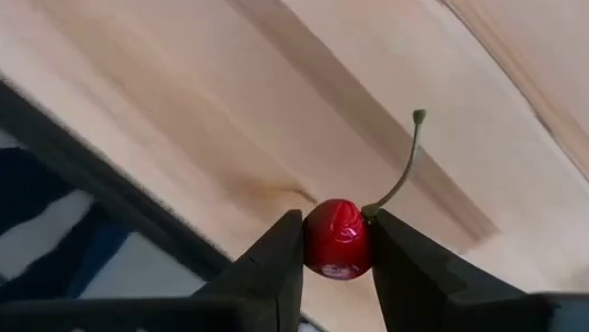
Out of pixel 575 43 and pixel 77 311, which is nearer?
pixel 77 311

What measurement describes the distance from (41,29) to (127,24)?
0.106 feet

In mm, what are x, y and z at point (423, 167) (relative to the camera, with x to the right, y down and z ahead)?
(49, 0, 132)

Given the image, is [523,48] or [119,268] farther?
[119,268]

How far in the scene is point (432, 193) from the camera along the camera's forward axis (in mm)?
136

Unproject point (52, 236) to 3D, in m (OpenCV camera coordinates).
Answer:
(-0.113, 0.033, 0.167)

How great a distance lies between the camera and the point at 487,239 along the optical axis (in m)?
0.143

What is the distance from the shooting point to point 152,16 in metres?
0.121

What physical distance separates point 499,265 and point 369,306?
60 mm

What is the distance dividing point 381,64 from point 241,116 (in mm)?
53

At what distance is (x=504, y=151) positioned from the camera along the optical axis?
0.419 feet

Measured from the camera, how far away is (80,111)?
0.139 meters

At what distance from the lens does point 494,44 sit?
0.375 ft

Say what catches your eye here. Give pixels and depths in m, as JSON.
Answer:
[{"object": "green stem", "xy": [407, 164], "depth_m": 0.133}, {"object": "red cherry", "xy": [335, 238], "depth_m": 0.094}]

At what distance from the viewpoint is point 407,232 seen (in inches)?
3.33

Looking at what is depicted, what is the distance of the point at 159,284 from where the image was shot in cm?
17.2

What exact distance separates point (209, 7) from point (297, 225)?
7.8 centimetres
